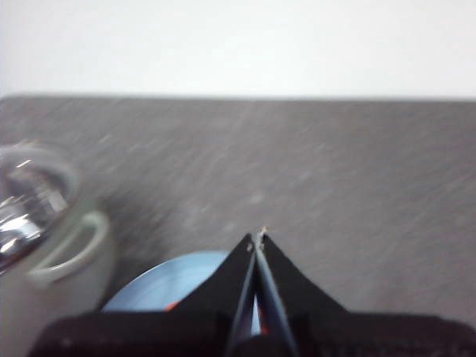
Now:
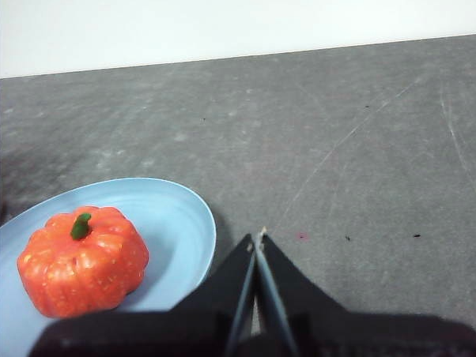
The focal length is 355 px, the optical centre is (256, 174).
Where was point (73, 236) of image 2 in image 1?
hidden
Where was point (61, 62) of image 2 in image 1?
[146, 87]
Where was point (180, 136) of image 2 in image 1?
[257, 197]
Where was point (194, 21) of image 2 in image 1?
[272, 63]
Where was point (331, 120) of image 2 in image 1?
[400, 201]
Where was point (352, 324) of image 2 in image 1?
on the gripper
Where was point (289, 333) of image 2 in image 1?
on the gripper
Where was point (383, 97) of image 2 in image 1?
[454, 178]
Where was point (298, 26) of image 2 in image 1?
[373, 76]
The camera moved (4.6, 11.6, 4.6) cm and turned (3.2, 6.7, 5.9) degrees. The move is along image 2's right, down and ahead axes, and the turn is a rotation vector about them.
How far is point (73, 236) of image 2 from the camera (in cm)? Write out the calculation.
Match in image 1: hidden, so can't triangulate
Depth by eye ≈ 23.6 cm
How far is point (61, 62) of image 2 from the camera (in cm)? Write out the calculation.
Match in image 1: (146, 87)
Lens distortion: small
Corrected for the turn = (146, 87) rotated by (-3.2, -6.7, -5.9) degrees = (92, 119)
Parallax in y = 119 - 62 = 57 px
Pixels from centre = 119 - 174 = -55 px
Depth = (focal length * move down - pixels from centre * move ahead) / parallax = (355 * 11.6 - (-55) * 4.6) / 57 = (4118 - (-253)) / 57 = 4371 / 57 = 76.7 cm
